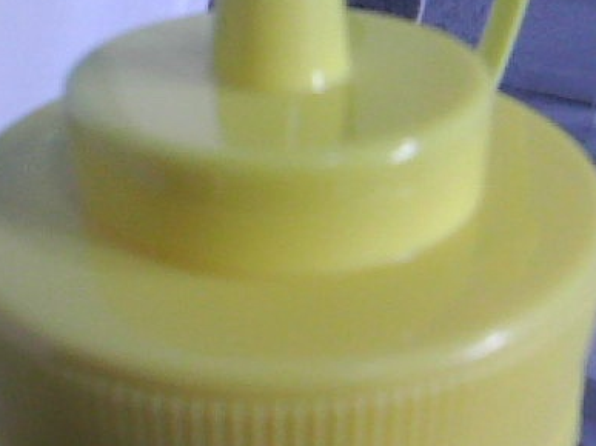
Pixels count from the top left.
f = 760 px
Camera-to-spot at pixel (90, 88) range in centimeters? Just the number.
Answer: 6.5
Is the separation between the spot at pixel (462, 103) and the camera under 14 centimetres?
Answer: Yes
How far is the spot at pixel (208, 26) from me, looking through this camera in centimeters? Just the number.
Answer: 7.6
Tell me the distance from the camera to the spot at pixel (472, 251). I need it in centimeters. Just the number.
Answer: 6.4
